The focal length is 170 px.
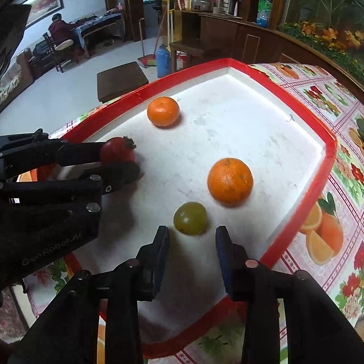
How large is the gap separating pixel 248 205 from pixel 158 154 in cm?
9.6

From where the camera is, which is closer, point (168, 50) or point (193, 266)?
point (193, 266)

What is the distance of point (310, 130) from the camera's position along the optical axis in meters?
0.178

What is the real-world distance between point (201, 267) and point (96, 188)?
0.304 feet

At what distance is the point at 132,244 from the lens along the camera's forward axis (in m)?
0.127

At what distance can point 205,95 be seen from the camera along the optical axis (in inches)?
8.11

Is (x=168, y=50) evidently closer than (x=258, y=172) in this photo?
No

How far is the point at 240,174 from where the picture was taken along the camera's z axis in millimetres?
119

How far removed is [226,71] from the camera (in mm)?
228

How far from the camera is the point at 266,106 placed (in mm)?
203

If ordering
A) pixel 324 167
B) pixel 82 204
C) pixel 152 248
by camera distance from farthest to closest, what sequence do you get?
pixel 324 167, pixel 152 248, pixel 82 204

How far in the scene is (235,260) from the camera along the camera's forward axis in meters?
0.081

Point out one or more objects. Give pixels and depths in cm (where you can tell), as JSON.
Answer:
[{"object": "person", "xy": [61, 28]}, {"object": "fruit-print tablecloth", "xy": [360, 252]}, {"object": "red-rimmed white tray", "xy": [330, 157], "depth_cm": 14.3}, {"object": "red tomato", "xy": [116, 151], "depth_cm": 13.0}, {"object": "green grape", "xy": [190, 218], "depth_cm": 11.6}]

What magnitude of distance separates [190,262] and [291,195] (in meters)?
0.115

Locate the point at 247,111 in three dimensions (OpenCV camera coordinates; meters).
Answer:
(0.081, -0.091, 0.195)

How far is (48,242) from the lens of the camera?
0.049 m

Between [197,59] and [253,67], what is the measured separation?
39.96 inches

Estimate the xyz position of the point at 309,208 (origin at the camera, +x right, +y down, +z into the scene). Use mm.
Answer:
(104, 21, 111)
